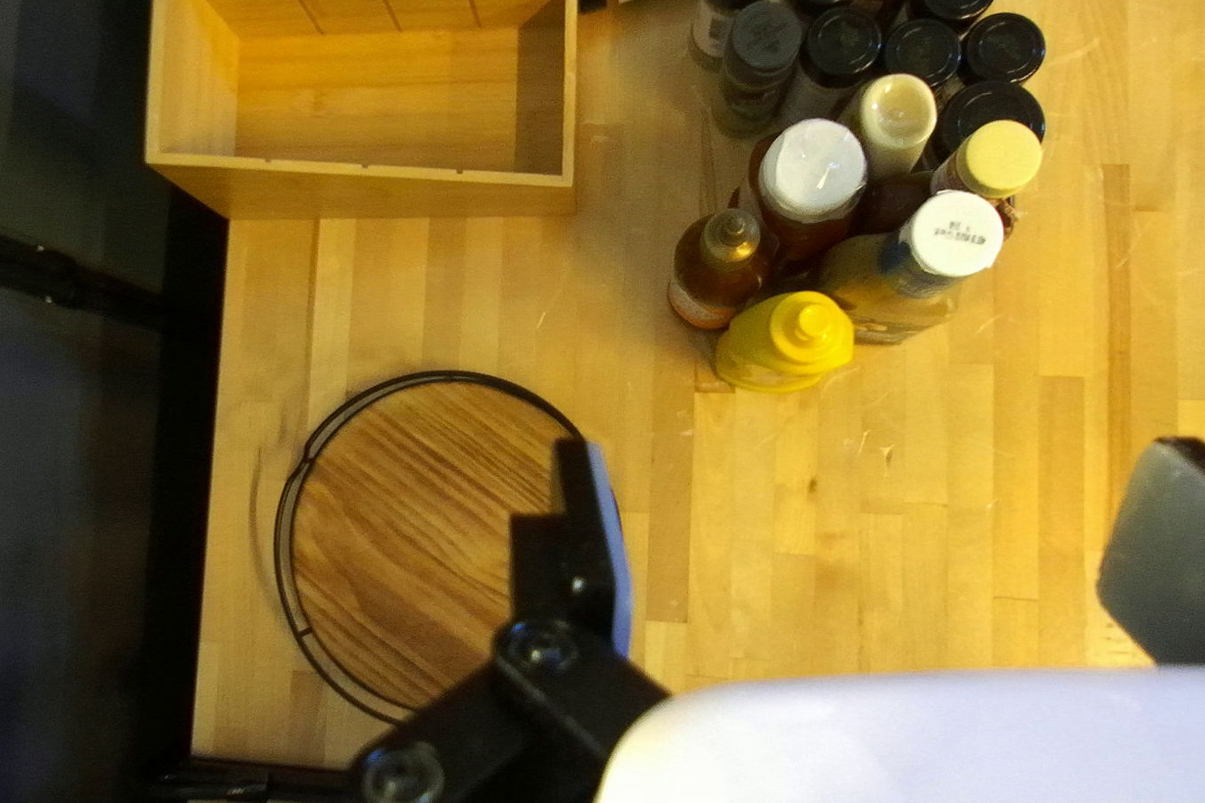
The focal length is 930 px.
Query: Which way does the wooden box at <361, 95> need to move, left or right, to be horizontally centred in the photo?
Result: Right.
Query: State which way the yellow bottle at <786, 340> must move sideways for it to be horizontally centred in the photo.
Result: Left.
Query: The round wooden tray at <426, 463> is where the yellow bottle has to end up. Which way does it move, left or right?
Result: Left.
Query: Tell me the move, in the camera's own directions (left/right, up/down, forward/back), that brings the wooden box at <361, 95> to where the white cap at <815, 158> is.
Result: Right 27.3 centimetres, down 9.8 centimetres, back 19.0 centimetres.
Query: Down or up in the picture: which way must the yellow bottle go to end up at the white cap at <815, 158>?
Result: Up.
